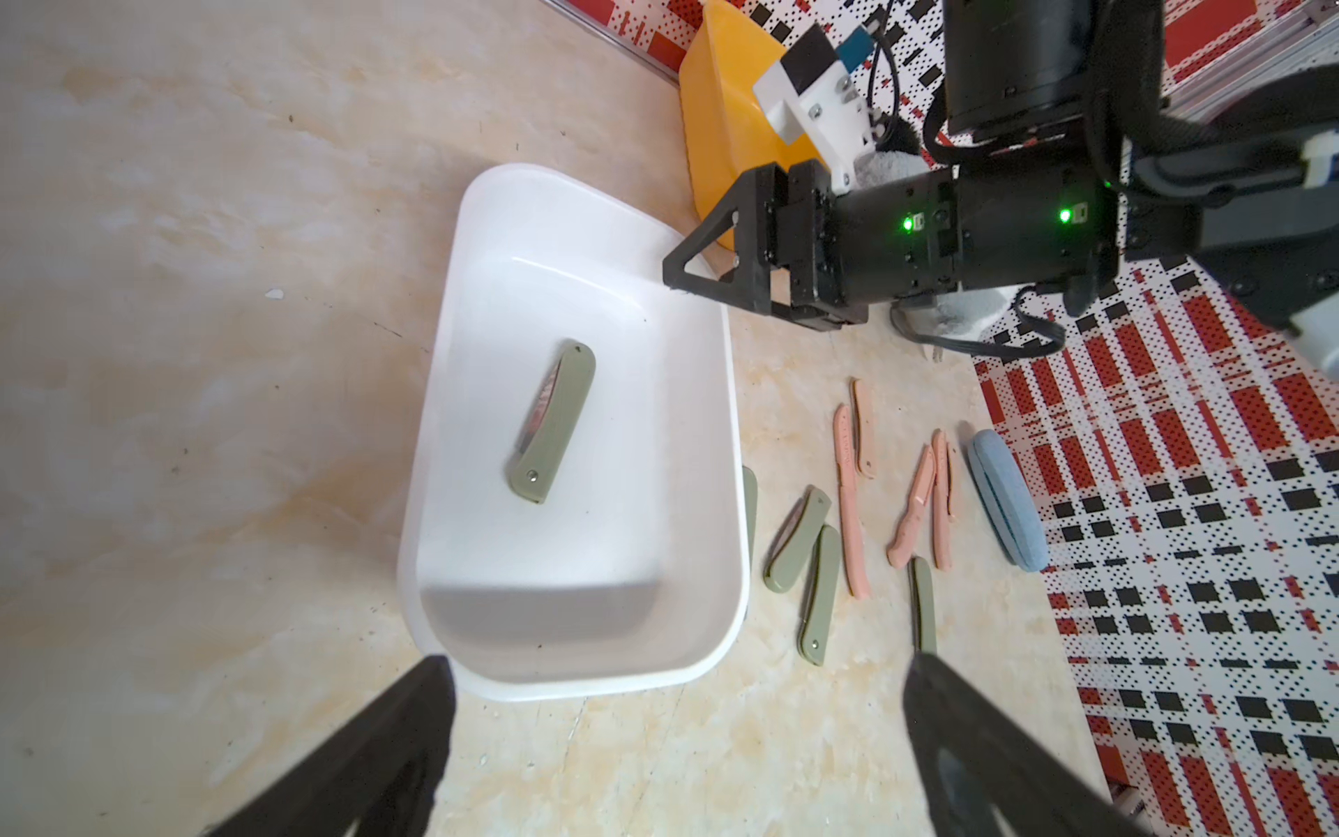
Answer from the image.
Input: Quick check: width of the white oblong plastic box? Tell me briefly.
Output: The white oblong plastic box measures 16.4 centimetres across.
Input: What depth would a depth sensor at the camera report for the white oblong plastic box? Tell me briefly.
Output: The white oblong plastic box appears at a camera distance of 26.3 centimetres.
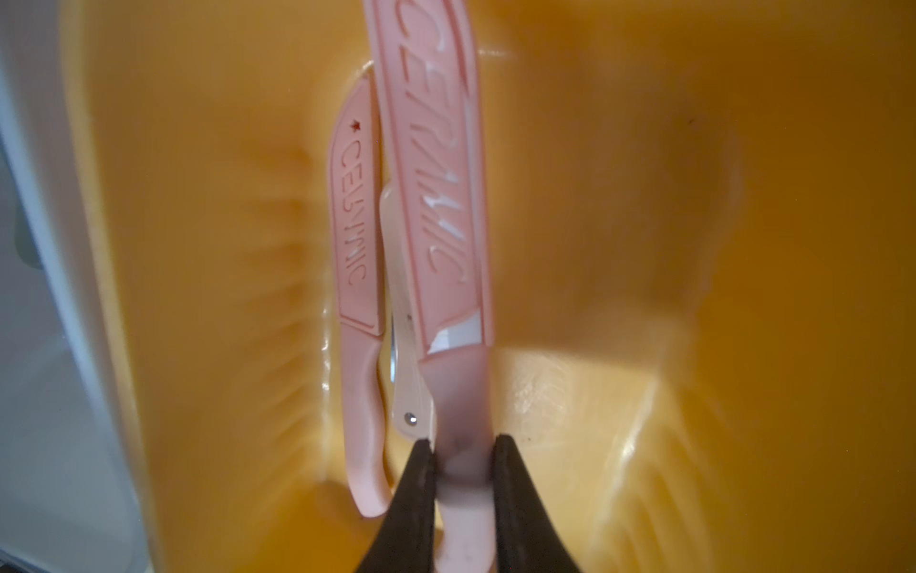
Input: What depth would a depth sensor at the camera report for the pink fruit knife @ 354,174? Tell me briefly.
Output: The pink fruit knife @ 354,174 appears at a camera distance of 12.3 centimetres.
